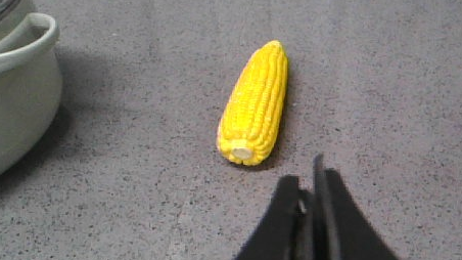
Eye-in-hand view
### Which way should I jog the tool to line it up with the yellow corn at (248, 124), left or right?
left

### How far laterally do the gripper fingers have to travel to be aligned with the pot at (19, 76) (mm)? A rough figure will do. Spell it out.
left: two hundred twenty-four millimetres

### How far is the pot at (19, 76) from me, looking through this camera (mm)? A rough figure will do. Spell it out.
three hundred ninety-five millimetres

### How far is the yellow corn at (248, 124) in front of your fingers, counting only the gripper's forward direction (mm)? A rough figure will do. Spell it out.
two hundred seventy-eight millimetres

